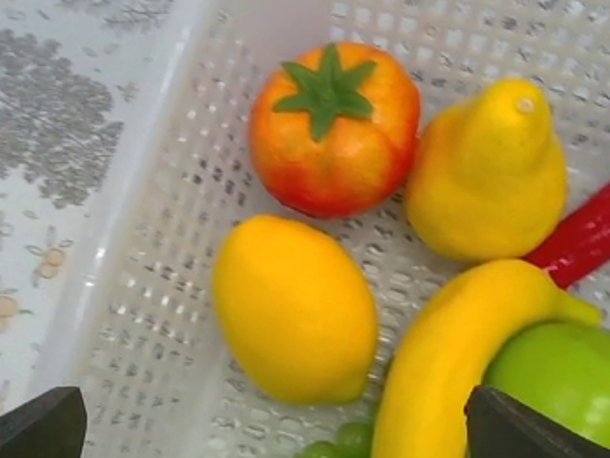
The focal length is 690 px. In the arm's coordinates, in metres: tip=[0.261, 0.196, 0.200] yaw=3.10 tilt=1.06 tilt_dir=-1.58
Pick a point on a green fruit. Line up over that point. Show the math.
Green fruit: at (576, 373)
Spot straight below the gripper: (300, 427)
Error right in the image ~ 0.100 m
Error up in the image ~ 0.016 m
Image right, in the arm's axes = (cos(yaw), sin(yaw)) = (cos(3.10), sin(3.10)) = (-0.999, 0.042)
Image up, in the arm's axes = (-sin(yaw), cos(yaw)) = (-0.042, -0.999)
Move = error right * image right + error up * image up = 0.100 * (-0.999, 0.042) + 0.016 * (-0.042, -0.999) = (-0.101, -0.012) m
New position = tip + move = (0.261, 0.196) + (-0.101, -0.012) = (0.160, 0.184) m
Length of the move = sqrt((-0.101)**2 + (-0.012)**2) = 0.102 m
Lined up before moving (within 0.02 m)? 0.102 >= 0.02, so no
